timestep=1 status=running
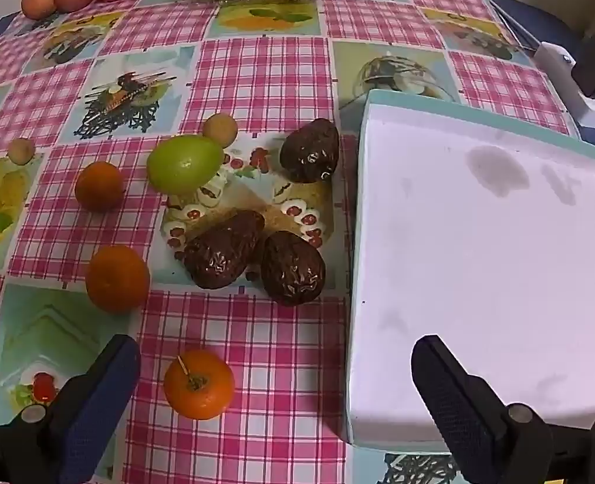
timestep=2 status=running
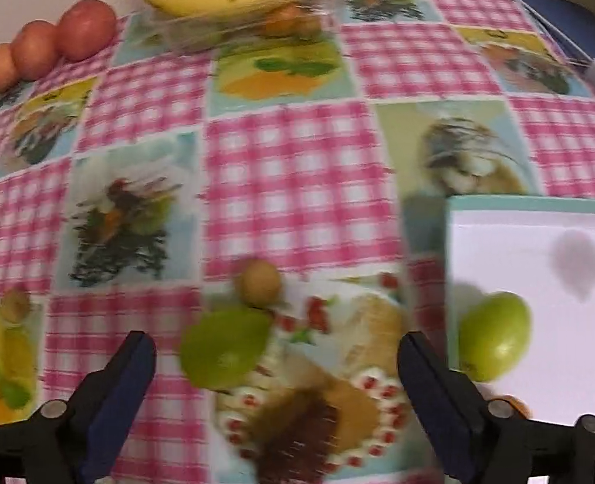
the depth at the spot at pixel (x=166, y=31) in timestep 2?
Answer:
25.2 centimetres.
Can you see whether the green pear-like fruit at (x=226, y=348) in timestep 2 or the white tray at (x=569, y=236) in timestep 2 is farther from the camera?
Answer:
The white tray.
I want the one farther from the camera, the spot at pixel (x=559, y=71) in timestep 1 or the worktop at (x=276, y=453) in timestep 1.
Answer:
The spot at pixel (x=559, y=71) in timestep 1.
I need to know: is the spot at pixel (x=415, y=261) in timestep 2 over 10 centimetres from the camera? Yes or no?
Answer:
Yes.
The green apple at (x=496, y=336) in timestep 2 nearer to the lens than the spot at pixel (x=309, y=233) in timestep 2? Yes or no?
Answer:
Yes.
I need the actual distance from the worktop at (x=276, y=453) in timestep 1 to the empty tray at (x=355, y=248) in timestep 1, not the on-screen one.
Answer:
11.5 centimetres.
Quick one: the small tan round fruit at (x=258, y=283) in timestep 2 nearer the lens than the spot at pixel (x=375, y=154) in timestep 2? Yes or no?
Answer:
Yes.
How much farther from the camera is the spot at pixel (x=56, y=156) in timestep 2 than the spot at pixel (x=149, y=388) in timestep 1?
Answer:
8.4 centimetres.
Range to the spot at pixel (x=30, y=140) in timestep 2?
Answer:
27.3 centimetres.
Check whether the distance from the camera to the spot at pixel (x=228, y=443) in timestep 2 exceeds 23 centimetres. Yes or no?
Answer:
No.
